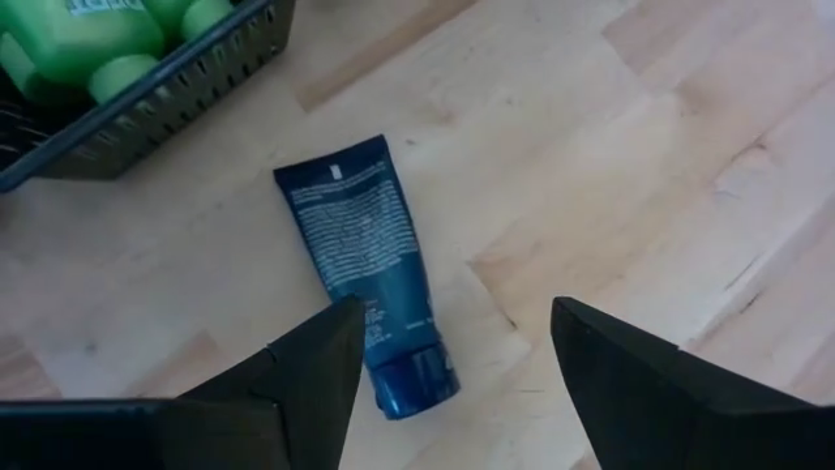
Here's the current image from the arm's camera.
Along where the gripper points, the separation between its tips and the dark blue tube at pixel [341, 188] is 6 cm.
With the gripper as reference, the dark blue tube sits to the left.
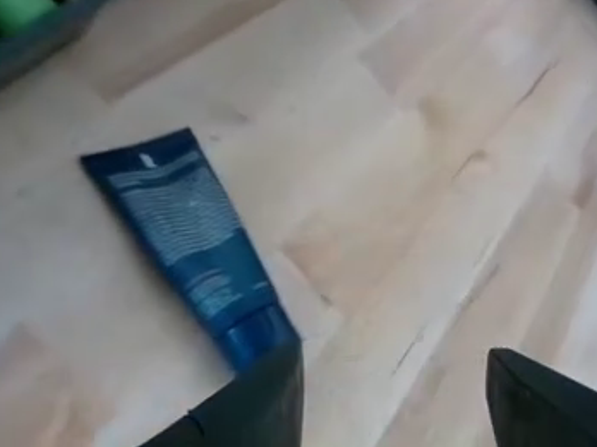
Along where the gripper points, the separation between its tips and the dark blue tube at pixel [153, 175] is 12 cm.
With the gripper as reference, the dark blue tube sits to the left.
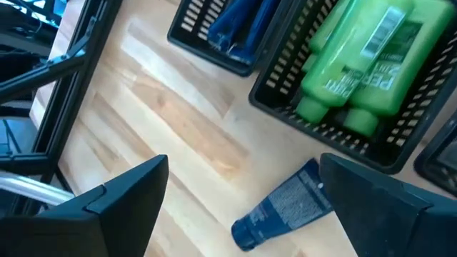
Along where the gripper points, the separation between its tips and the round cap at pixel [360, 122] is 7 cm.
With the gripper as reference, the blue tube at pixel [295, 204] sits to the right.
